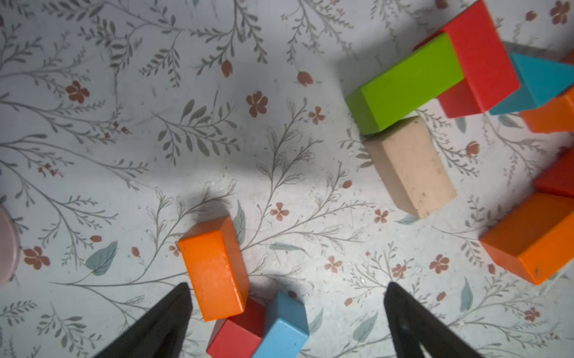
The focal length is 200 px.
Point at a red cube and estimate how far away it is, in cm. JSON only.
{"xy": [491, 81], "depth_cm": 12.6}
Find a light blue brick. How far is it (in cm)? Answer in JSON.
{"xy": [285, 337], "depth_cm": 14.6}
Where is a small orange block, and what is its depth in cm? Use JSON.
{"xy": [208, 244], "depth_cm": 13.4}
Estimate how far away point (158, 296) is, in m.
0.17
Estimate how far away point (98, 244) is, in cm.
15.8
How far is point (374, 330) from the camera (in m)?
0.18
